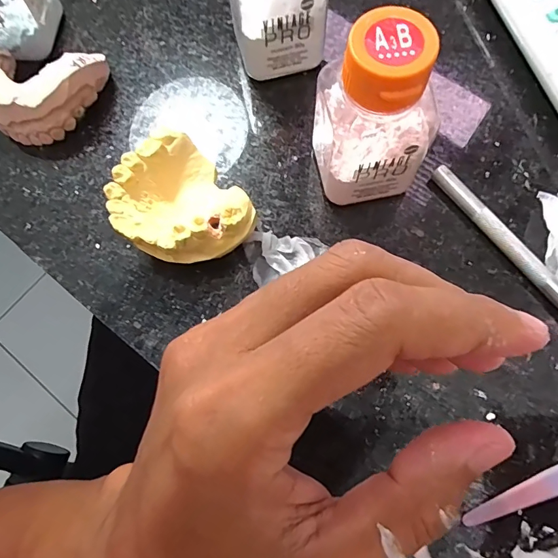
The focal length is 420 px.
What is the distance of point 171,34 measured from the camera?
23.3 cm

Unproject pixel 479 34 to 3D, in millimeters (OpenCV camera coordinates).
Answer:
(106, -129, 229)

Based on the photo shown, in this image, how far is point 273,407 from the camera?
0.275 feet

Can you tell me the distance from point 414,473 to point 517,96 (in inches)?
7.92

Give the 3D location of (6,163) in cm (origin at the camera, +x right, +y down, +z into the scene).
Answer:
(-13.7, -5.7, 21.3)

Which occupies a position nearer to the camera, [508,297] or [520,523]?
[520,523]

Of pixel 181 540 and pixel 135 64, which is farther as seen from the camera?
pixel 135 64

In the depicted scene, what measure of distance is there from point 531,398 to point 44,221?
0.232 metres

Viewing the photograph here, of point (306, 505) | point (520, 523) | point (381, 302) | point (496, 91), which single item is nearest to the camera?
point (381, 302)

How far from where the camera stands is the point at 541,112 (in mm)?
211

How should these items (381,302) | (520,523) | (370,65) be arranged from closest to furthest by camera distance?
(381,302) → (370,65) → (520,523)

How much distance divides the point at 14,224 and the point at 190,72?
118 millimetres

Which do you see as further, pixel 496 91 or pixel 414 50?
pixel 496 91

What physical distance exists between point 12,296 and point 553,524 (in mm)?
1161

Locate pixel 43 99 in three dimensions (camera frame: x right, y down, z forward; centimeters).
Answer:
(-11.0, -8.3, 19.8)

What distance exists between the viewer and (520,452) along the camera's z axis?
0.166 m

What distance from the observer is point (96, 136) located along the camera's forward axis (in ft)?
0.704

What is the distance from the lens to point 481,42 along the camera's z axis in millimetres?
227

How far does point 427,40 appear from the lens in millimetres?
138

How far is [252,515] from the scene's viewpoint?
92 millimetres

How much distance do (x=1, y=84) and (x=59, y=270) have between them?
0.292ft

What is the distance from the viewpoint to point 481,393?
173mm

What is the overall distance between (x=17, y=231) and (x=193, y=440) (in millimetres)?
167
